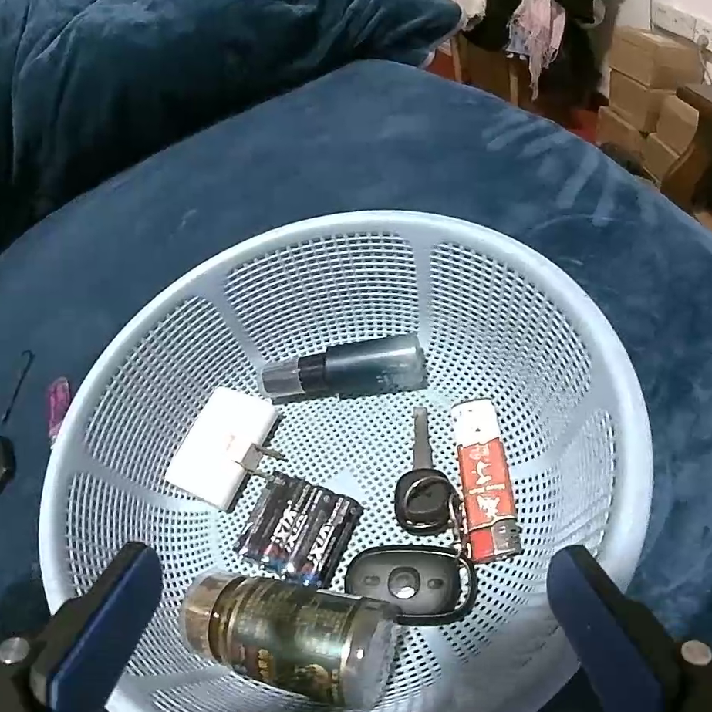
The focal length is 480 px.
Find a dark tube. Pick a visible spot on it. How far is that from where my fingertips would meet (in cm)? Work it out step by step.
Where the fingertips would meet: at (351, 555), depth ≈ 12.9 cm
Dark tube: at (348, 369), depth ≈ 25.6 cm
Forward = object depth - fingertip depth = 25.6 - 12.9 = 12.7 cm
Right of the fingertips ≈ 0.0 cm
Down from the fingertips ≈ -6.6 cm
Straight-line distance = √(forward² + right² + down²) = √(12.7² + 0.0² + (-6.6)²) = 14.3 cm
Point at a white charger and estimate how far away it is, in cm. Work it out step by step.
Position in the image: (221, 457)
Edge pixels: (202, 498), (262, 398)
Size in pixels = √((262 - 202)² + (498 - 398)²) = 117 px
Actual size ≈ 6.5 cm
Distance = focal length · actual size / size in pixels = 480 · 6.5 / 117 = 26.7 cm
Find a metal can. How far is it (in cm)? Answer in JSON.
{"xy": [290, 639], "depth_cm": 16.2}
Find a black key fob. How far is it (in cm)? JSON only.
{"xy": [406, 585], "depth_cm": 19.7}
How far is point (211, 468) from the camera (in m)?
0.250
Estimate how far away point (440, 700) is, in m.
0.143
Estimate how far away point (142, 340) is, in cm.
24.6
